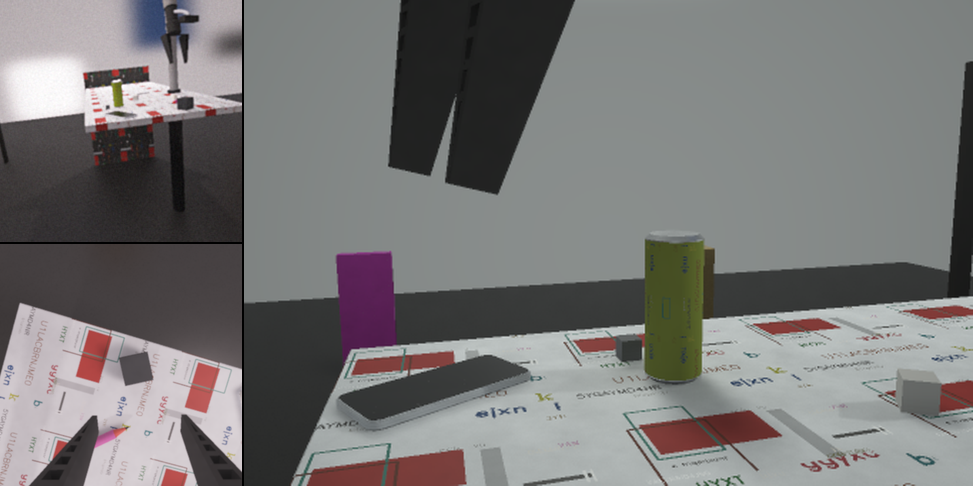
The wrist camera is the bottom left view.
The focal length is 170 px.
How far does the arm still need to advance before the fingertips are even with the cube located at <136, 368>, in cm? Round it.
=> 15 centimeters.
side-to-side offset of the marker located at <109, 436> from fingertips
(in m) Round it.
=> My estimate is 0.05 meters to the left.
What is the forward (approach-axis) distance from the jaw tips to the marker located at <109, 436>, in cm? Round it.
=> I'd say 14 centimeters.
